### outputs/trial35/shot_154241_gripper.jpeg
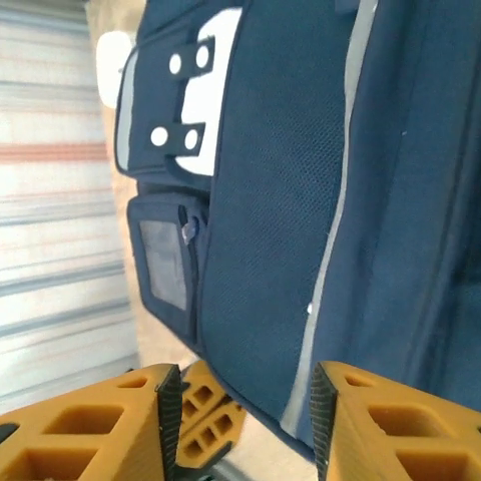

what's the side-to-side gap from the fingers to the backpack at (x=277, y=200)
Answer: right by 14 mm
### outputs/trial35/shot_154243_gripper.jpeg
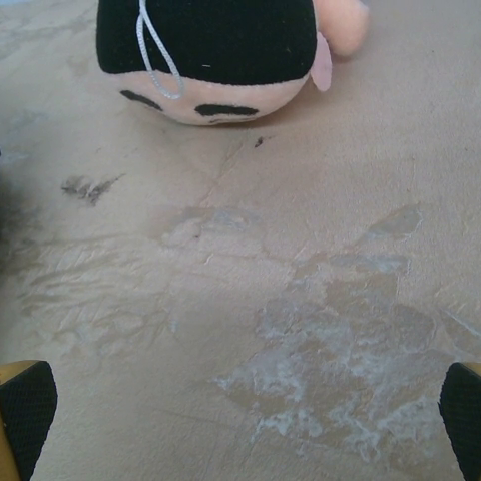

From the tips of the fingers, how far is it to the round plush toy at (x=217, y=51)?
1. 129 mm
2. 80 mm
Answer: 1
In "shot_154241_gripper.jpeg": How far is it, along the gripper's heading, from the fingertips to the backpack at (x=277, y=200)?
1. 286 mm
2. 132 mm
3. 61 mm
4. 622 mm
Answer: 2
